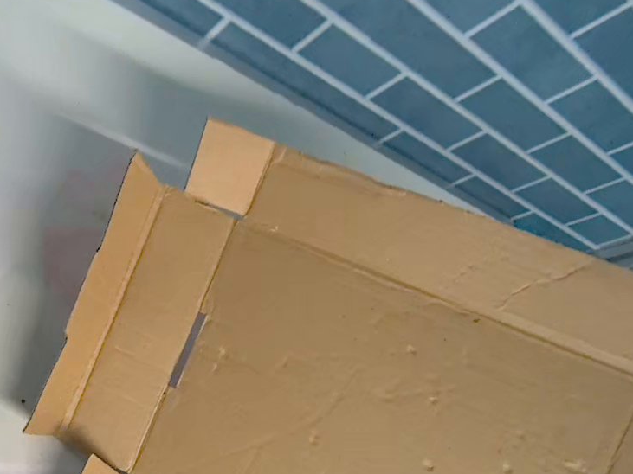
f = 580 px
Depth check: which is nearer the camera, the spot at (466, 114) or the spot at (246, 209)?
spot at (246, 209)
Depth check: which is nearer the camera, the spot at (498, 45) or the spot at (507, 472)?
spot at (507, 472)
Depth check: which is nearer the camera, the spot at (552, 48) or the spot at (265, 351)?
spot at (265, 351)
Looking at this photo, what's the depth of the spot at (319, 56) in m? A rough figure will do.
0.54
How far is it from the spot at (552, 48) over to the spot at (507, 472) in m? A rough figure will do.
0.37
